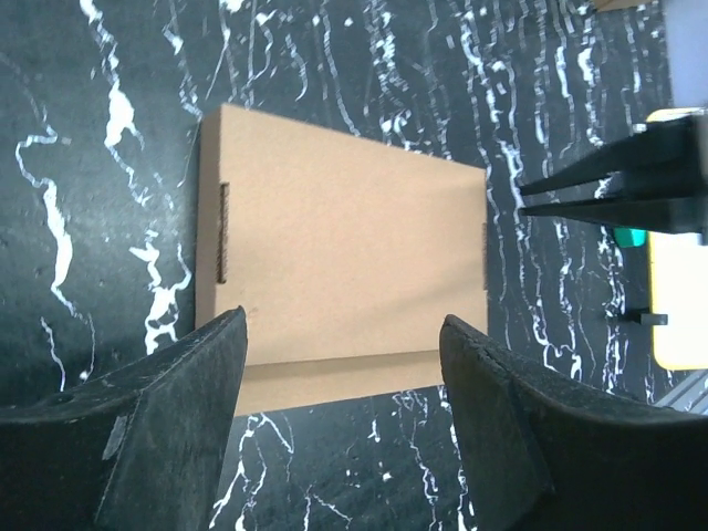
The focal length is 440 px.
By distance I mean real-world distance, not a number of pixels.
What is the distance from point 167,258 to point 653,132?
0.955 feet

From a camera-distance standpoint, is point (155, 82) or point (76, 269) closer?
point (76, 269)

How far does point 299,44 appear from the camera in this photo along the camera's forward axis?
0.27m

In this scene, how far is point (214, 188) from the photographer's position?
21.6cm

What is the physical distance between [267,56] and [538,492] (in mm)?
265

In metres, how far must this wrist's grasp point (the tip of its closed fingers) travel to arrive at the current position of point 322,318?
0.09

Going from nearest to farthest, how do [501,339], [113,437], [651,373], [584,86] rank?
[113,437]
[501,339]
[584,86]
[651,373]

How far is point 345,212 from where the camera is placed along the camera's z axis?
0.820 feet

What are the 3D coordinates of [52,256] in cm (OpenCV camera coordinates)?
(-13.6, -0.6, 19.8)

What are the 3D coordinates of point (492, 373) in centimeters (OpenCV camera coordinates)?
(3.2, 2.3, 9.3)

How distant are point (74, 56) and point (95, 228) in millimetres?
83

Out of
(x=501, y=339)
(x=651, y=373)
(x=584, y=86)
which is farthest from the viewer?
(x=651, y=373)

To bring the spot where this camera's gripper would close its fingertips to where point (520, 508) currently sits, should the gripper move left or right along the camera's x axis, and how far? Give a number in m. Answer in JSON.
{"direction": "right", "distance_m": 0.034}

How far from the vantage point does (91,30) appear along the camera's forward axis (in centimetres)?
21.0

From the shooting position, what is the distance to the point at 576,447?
0.195 feet

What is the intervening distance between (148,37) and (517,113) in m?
0.32

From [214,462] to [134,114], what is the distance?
0.18m

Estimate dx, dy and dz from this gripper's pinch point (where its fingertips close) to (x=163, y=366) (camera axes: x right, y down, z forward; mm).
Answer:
(-38, 3, -55)

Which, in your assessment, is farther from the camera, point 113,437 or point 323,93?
point 323,93

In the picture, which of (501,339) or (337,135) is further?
(501,339)

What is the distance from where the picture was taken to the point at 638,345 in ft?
1.72

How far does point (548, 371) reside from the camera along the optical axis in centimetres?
9.5

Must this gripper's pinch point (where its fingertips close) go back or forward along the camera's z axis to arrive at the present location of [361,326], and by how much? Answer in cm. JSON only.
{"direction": "forward", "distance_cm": 10.4}

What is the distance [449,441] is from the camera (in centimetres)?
33.8

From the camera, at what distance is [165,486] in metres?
0.08

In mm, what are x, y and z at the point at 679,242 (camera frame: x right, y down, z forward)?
(383, -29, 492)

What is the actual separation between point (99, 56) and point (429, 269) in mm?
219
